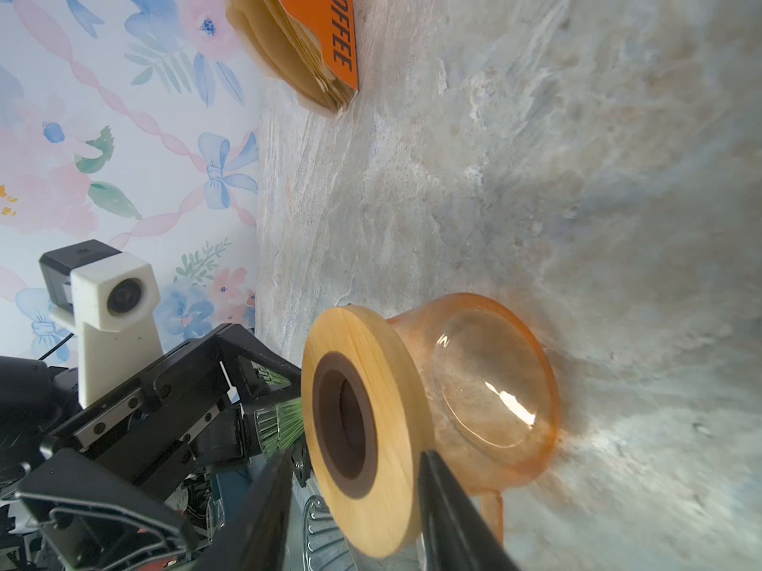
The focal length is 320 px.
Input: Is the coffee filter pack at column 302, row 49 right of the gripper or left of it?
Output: Left
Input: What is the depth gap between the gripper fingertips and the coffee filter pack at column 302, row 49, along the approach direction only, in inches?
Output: 12 inches
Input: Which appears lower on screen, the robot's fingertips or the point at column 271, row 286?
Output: The robot's fingertips
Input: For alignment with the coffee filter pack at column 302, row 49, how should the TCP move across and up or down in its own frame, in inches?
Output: 2 inches to the left / 5 inches up
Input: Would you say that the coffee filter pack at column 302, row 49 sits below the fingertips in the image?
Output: No
